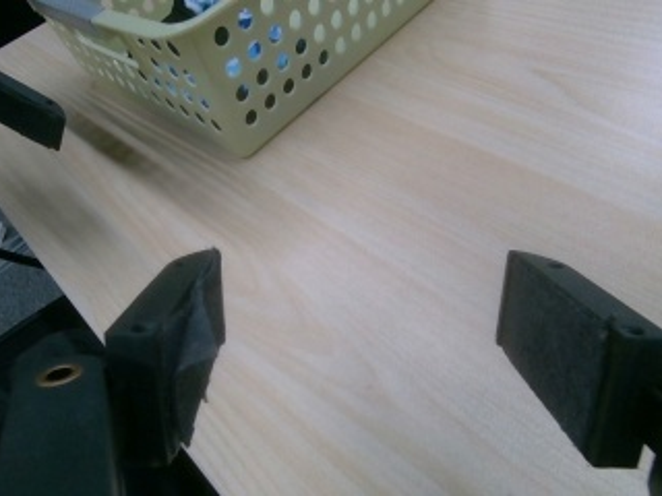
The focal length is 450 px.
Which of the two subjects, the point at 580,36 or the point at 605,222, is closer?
the point at 605,222

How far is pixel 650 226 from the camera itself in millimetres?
184

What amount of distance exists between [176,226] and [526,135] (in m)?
0.185

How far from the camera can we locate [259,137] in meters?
0.251

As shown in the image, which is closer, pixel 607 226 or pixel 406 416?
pixel 406 416

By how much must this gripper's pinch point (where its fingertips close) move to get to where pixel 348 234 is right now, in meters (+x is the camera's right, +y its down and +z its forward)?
(0.002, -0.013, 0.099)

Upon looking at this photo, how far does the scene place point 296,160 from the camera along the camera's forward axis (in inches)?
9.75

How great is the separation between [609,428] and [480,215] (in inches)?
5.49

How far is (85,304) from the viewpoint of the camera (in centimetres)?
21.8

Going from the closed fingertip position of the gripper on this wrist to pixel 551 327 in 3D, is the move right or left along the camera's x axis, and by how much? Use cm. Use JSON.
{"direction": "right", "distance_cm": 3.5}

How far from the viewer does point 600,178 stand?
20.2cm

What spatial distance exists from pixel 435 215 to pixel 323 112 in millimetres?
102

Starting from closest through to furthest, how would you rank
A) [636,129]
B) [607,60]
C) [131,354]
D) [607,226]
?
[131,354], [607,226], [636,129], [607,60]

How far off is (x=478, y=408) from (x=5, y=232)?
129.8 cm

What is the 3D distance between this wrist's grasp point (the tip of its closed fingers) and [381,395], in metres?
0.072

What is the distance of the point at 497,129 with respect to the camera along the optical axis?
23.1cm

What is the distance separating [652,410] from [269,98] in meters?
0.222

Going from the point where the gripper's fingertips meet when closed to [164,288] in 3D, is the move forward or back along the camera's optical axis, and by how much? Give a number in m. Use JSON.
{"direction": "back", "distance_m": 0.033}

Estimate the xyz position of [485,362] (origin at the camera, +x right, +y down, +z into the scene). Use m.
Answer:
(0.056, 0.042, 0.165)

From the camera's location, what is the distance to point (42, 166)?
0.962 ft

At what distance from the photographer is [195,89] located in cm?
22.2

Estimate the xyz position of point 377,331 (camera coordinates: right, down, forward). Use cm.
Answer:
(1.8, 3.3, 18.0)

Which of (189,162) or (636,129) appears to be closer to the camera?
(636,129)

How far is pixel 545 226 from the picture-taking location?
0.634 ft

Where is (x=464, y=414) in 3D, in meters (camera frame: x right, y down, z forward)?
(0.046, 0.057, 0.156)

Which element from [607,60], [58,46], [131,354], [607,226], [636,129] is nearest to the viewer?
[131,354]

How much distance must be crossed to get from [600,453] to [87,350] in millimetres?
320
